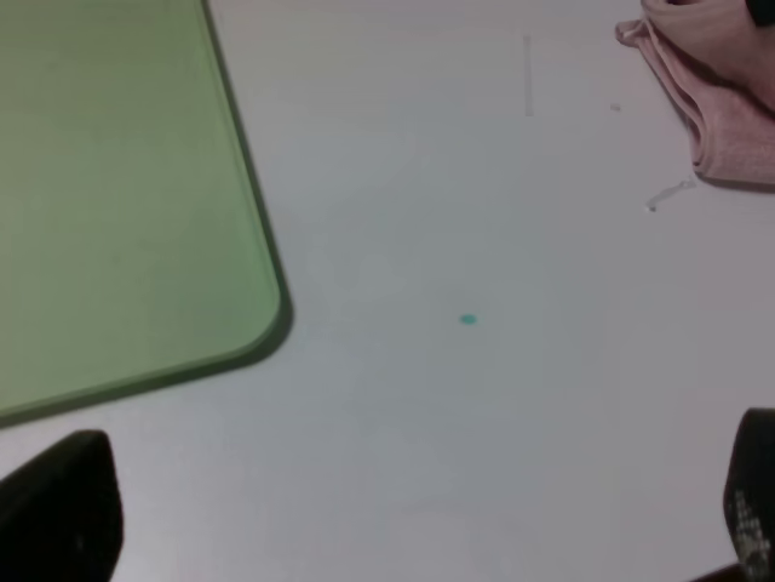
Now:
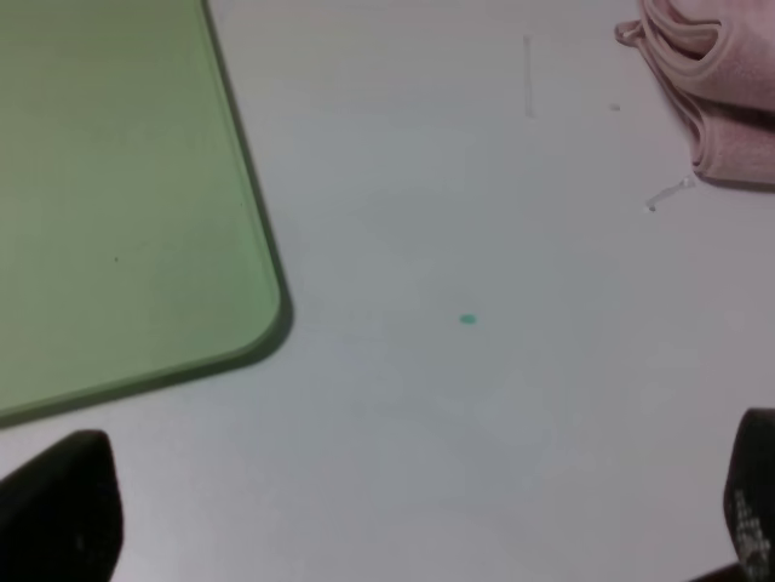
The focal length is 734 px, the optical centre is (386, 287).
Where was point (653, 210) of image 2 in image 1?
[653, 210]
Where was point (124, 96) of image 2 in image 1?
[124, 96]
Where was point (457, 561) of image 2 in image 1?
[456, 561]
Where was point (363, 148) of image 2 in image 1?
[364, 148]
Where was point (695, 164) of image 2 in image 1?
[696, 164]
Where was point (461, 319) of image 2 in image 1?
[461, 319]
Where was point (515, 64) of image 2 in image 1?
[515, 65]
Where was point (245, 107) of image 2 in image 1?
[245, 107]
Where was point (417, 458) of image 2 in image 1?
[417, 458]
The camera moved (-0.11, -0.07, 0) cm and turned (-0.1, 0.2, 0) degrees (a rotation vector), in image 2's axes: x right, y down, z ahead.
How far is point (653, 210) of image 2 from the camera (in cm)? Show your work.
In image 1: (653, 210)
Lens distortion: small
Corrected for the turn = (653, 210) rotated by (0.1, -0.2, 0) degrees = (650, 209)
Parallax in x = 650 − 653 = -3 px, too small to triangulate
Depth ≈ 46.7 cm
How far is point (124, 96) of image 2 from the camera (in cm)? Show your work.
In image 1: (124, 96)
Lens distortion: small
Corrected for the turn = (124, 96) rotated by (0.1, -0.2, 0) degrees = (121, 94)
Parallax in x = 121 − 124 = -3 px, too small to triangulate
Depth ≈ 51.2 cm
